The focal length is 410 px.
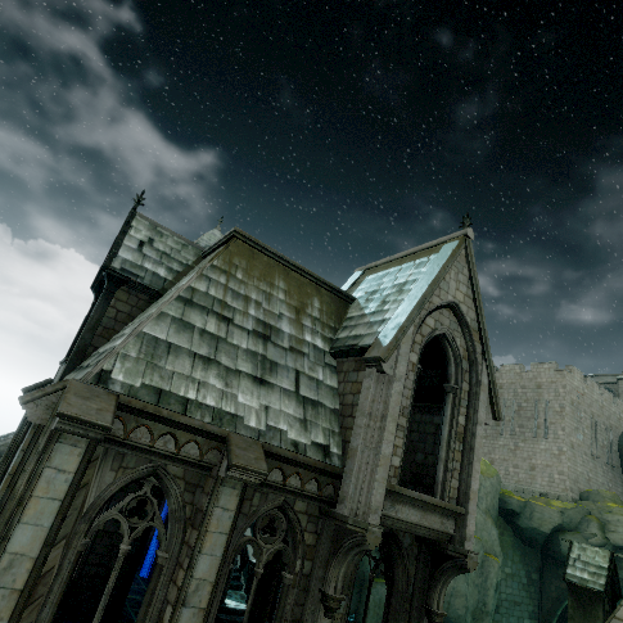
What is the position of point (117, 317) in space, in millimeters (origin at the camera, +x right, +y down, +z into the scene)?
(-5916, 199, 12229)

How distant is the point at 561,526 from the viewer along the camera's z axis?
106 feet

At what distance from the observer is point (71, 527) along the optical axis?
749cm

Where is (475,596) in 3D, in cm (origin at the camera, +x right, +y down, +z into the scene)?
(1051, 1838, 2767)

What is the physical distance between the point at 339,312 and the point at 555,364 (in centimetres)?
3512

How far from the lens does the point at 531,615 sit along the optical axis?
32.4m

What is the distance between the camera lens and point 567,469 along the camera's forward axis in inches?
1428

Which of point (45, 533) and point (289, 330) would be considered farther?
point (289, 330)

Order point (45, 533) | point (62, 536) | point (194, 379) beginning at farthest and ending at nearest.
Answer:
1. point (194, 379)
2. point (62, 536)
3. point (45, 533)

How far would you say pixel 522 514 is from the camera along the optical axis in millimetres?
31967

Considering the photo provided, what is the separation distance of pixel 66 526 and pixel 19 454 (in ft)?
5.21

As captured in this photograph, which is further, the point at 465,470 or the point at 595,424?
the point at 595,424

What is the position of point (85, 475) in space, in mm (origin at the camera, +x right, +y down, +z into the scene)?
(-4325, 3134, 7741)

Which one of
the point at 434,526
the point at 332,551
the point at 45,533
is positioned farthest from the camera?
the point at 434,526

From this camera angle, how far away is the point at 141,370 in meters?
8.59

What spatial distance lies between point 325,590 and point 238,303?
7.35 metres

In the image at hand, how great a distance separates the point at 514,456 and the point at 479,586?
15.2 meters

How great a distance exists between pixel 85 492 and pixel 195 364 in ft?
10.7

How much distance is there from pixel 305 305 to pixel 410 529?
23.1 ft

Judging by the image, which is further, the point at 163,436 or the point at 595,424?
the point at 595,424

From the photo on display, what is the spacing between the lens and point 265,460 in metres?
8.99

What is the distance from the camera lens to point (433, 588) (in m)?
11.8

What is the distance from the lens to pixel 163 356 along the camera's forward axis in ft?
29.9
